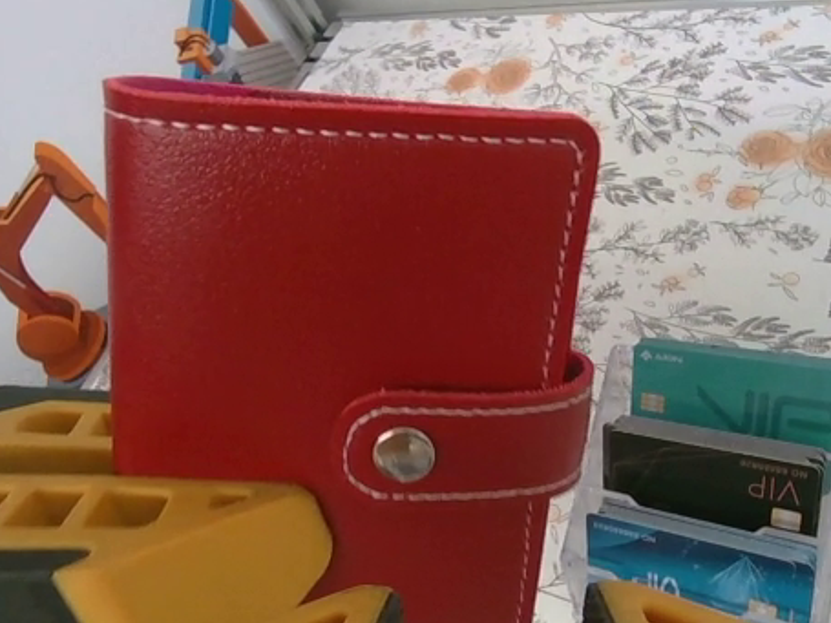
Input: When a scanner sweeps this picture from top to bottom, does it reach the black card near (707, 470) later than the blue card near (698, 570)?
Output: no
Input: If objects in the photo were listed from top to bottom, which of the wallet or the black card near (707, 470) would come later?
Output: the black card
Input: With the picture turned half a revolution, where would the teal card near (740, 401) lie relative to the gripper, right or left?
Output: left
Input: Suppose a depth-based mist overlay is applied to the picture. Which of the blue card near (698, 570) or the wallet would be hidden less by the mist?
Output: the wallet
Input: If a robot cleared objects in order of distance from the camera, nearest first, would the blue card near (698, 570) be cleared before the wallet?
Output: no
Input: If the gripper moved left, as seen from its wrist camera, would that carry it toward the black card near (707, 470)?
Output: no
